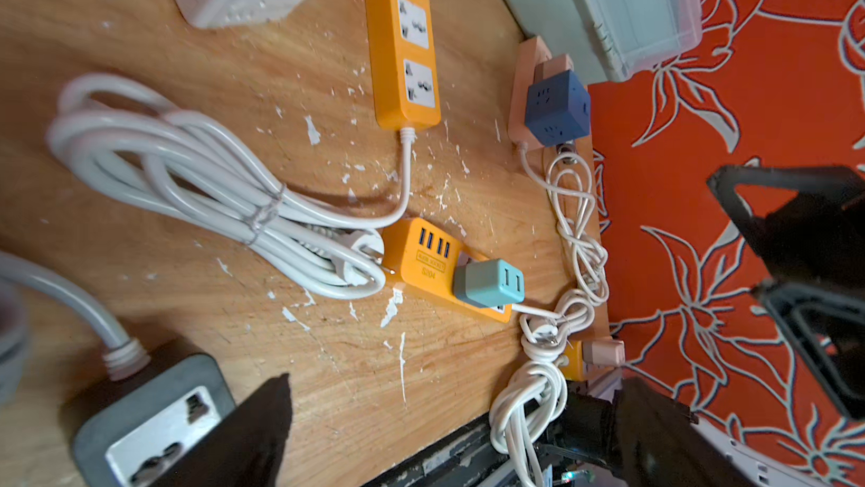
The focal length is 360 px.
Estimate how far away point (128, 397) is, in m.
0.138
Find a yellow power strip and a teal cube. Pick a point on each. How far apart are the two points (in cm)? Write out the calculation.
Yellow power strip: pixel (404, 64), depth ~ 28.6 cm
Teal cube: pixel (495, 282), depth ~ 27.0 cm
Gap across the image ~ 17.6 cm
Depth gap = 28.6 - 27.0 = 1.6 cm
Straight-line distance = sqrt(gap across the image**2 + depth gap**2) = sqrt(17.6**2 + 1.6**2) = 17.7 cm
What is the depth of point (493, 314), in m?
0.342
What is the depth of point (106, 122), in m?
0.136
